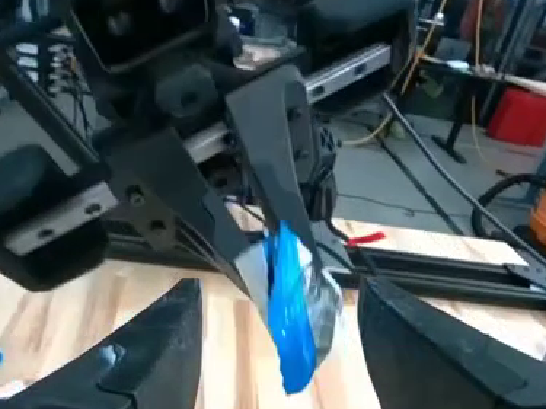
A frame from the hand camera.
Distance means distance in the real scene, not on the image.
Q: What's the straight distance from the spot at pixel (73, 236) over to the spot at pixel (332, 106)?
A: 12.5 centimetres.
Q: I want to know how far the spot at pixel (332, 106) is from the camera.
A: 21.5 centimetres.
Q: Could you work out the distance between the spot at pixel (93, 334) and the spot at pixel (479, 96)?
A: 487.2 centimetres.
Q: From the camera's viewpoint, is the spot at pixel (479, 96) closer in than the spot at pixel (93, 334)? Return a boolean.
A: False
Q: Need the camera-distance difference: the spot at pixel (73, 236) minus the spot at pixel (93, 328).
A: -22.2 centimetres.
